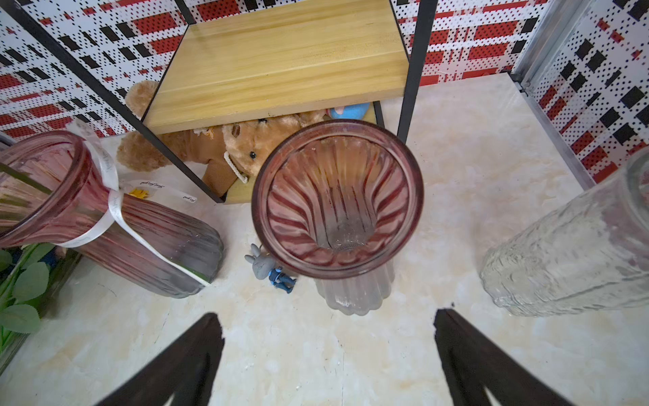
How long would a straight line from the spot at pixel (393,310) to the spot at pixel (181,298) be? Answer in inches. 11.9 inches.
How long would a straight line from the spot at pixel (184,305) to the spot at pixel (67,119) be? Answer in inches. 22.2 inches.
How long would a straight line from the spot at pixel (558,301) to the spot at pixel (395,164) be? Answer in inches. 7.5 inches.
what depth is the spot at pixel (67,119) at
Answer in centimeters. 54.0 centimeters.
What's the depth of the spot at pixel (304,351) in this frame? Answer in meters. 0.281 meters.
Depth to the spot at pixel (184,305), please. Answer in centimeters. 32.9 centimeters.
